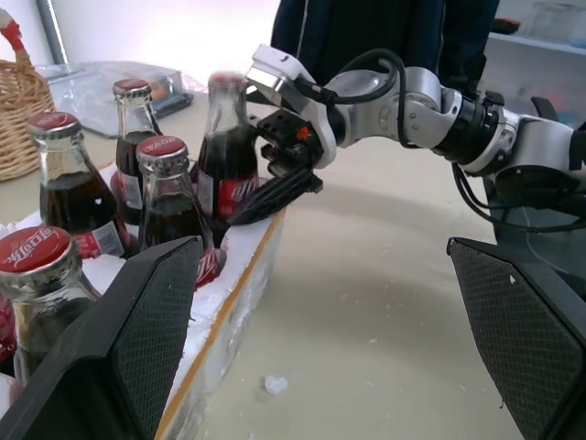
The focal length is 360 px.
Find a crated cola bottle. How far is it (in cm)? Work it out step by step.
Position in the image: (78, 203)
Endpoints: (40, 113), (96, 255)
Size in pixels = sqrt((96 - 40)^2 + (255 - 113)^2) = 153 px
Actual size: about 9.8 cm
Depth = focal length * actual size / size in pixels = 360 * 9.8 / 153 = 23.1 cm
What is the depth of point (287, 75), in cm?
28.9
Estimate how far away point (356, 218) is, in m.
0.47
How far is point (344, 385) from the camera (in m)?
0.29
